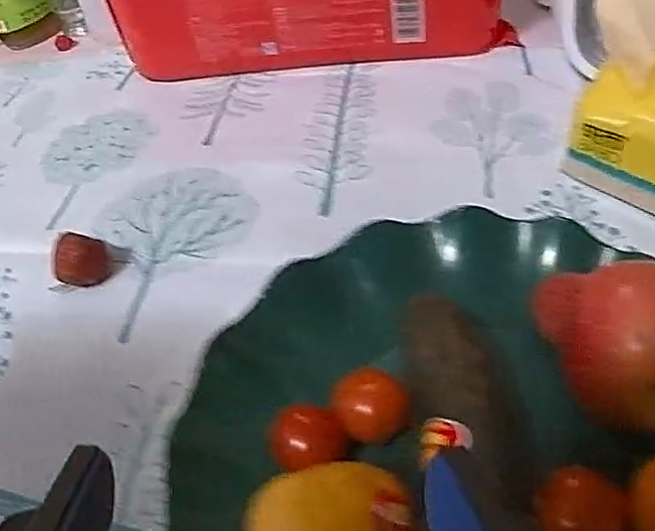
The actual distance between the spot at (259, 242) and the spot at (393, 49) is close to 0.196 m.
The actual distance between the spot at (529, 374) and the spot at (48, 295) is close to 0.251 m.
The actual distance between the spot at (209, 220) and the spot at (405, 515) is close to 0.210 m.
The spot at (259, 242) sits 0.322 m from the camera.
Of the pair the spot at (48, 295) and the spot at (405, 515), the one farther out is the spot at (48, 295).
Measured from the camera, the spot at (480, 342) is 0.226 m away.
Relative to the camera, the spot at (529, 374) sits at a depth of 0.245 m.
